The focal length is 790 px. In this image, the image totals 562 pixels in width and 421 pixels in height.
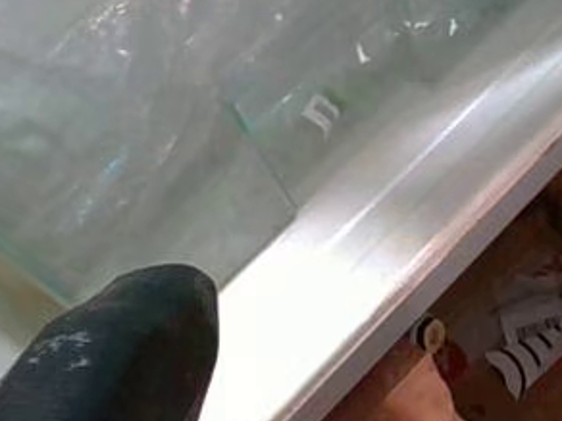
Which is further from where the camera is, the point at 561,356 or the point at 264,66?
the point at 561,356

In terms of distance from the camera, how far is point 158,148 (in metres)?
0.384

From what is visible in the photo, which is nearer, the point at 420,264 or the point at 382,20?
the point at 420,264

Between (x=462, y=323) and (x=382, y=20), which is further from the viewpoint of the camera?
(x=462, y=323)

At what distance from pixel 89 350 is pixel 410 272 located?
12.06 inches

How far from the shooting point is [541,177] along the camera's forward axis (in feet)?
1.288

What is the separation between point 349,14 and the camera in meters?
0.419

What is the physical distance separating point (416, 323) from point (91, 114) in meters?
0.183

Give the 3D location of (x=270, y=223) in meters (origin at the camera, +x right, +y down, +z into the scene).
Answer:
(-0.005, 0.008, 0.424)

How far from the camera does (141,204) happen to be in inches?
15.26

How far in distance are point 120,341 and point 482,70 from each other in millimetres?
403

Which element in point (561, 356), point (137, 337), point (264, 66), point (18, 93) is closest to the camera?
point (137, 337)

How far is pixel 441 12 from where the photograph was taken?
449 millimetres

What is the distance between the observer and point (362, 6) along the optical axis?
421mm

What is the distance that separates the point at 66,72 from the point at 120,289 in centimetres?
27.7

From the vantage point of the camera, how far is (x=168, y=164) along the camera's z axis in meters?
0.389

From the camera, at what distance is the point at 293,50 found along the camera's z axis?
0.408 m

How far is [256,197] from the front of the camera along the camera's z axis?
0.418 metres

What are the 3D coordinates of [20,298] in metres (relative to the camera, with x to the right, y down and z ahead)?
(-0.115, 0.040, 0.370)

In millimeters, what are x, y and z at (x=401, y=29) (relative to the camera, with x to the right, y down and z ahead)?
(68, -102, 440)

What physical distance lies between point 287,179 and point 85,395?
36.3 centimetres

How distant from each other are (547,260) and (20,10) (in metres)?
0.448

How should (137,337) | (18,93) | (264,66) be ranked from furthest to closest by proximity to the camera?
(264,66), (18,93), (137,337)
